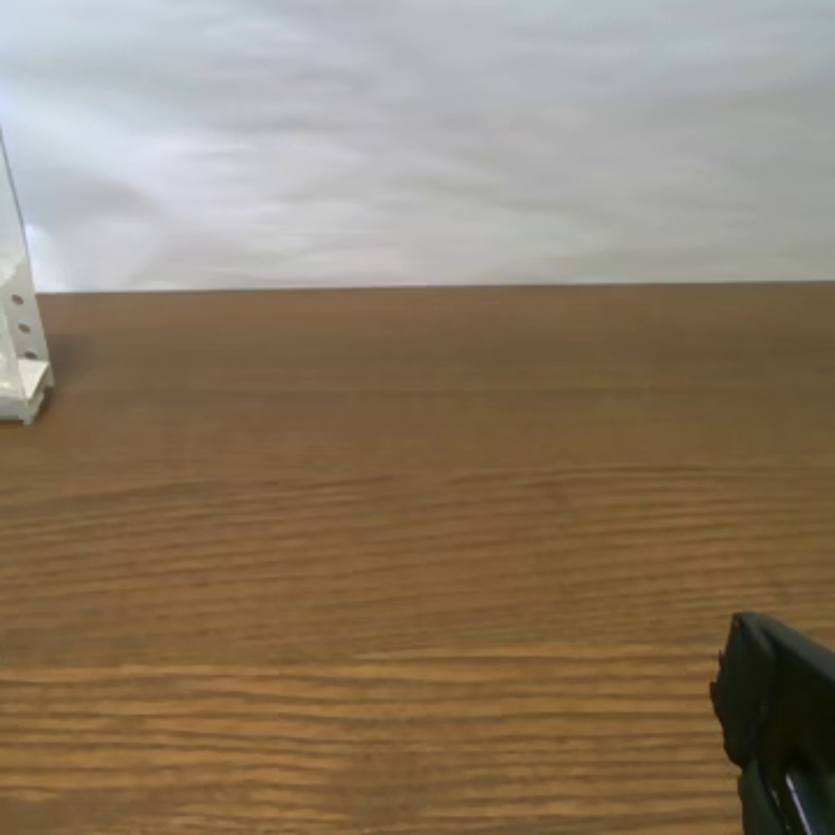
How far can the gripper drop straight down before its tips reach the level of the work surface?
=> about 17.3 cm
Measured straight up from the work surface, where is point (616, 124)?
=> about 13.2 cm
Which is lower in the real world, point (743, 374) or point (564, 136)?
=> point (743, 374)
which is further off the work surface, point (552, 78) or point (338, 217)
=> point (552, 78)
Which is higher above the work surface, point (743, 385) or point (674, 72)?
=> point (674, 72)
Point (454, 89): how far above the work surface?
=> about 15.6 cm
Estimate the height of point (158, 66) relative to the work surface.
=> about 17.1 cm
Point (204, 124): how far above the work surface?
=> about 13.2 cm
